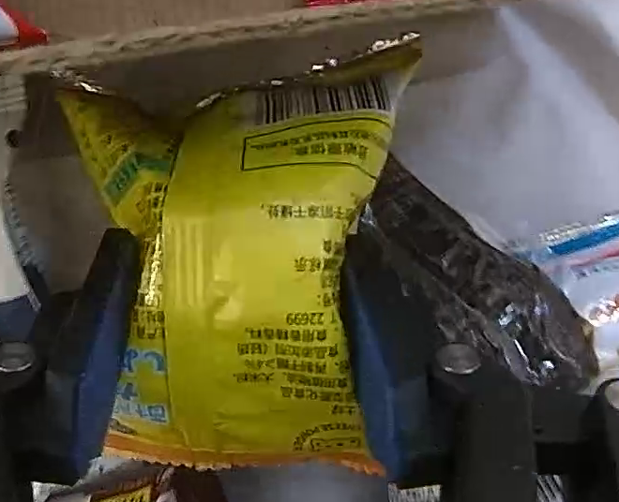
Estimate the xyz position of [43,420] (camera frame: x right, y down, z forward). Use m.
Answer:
(-0.035, 0.025, 0.072)

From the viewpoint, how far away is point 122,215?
107mm

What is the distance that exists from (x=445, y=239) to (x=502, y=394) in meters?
0.079

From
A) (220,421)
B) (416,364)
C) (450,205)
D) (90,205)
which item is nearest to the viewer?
(416,364)

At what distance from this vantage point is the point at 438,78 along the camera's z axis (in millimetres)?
173

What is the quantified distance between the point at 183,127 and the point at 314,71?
0.098 ft

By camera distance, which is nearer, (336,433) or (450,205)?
(336,433)

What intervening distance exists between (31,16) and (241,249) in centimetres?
9.8

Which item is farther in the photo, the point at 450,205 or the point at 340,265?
the point at 450,205

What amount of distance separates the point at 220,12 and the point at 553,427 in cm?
13.6

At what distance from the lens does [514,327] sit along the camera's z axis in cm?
13.8

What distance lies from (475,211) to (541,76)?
0.178 feet

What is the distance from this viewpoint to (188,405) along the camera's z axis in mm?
106

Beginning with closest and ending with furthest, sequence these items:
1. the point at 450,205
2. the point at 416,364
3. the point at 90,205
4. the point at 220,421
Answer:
the point at 416,364
the point at 220,421
the point at 90,205
the point at 450,205

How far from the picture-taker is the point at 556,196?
0.603 ft

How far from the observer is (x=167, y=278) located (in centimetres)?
9.9

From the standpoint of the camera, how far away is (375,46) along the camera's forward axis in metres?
0.125

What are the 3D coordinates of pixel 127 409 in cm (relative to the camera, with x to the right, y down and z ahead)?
(-3.5, 3.3, 10.9)

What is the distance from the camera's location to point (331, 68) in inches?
4.61

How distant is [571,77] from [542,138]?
0.027 meters

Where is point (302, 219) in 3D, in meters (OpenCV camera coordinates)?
(-0.001, -0.005, 0.100)

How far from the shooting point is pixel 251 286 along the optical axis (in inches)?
3.85

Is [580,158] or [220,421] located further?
[580,158]
